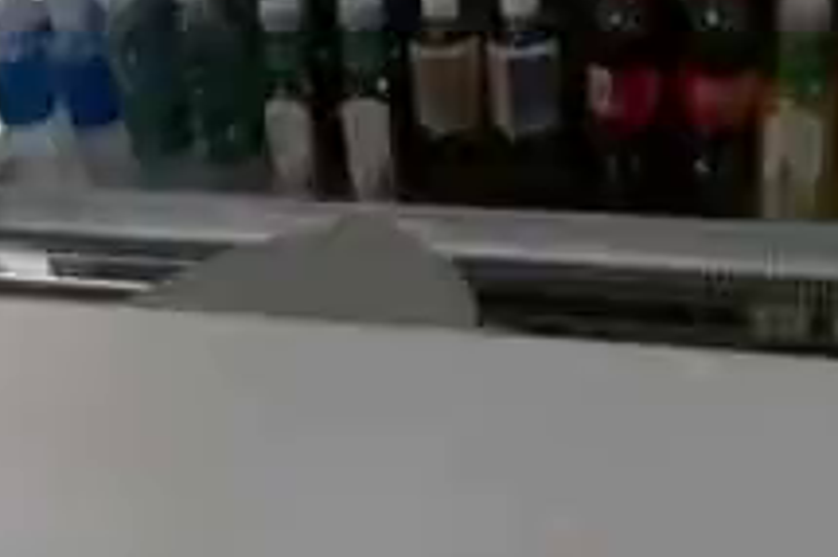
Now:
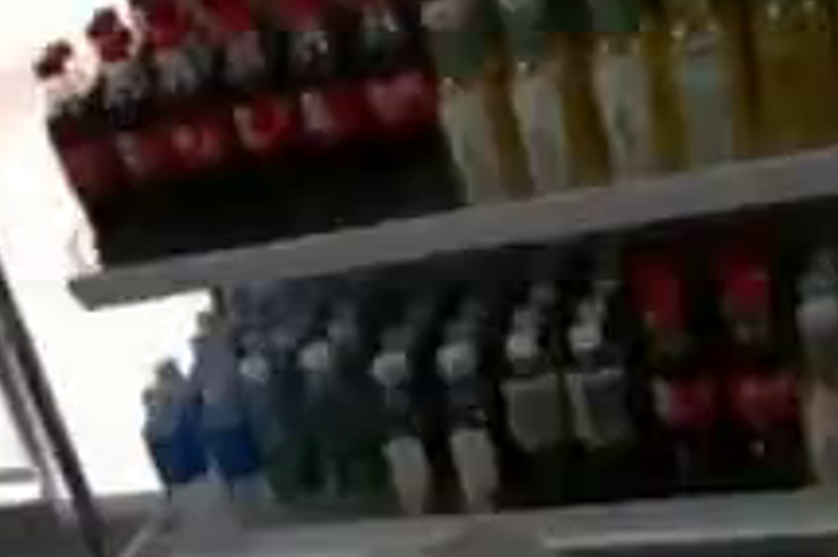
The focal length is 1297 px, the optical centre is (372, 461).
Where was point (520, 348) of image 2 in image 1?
[438, 5]
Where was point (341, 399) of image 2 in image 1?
[217, 44]
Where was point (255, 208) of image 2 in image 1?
out of view
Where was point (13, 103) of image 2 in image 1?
out of view
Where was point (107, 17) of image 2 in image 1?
out of view
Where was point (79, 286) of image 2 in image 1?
out of view
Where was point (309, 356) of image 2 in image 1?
out of view
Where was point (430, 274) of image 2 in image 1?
out of view
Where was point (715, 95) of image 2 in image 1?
out of view
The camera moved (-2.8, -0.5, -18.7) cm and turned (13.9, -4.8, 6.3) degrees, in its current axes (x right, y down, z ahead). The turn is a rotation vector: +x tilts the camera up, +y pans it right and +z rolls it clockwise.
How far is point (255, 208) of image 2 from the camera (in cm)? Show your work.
Match in image 1: out of view, so can't triangulate
Depth by eye ≈ 135.8 cm
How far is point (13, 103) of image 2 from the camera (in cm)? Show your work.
Match in image 1: out of view, so can't triangulate
Depth by eye ≈ 211.1 cm
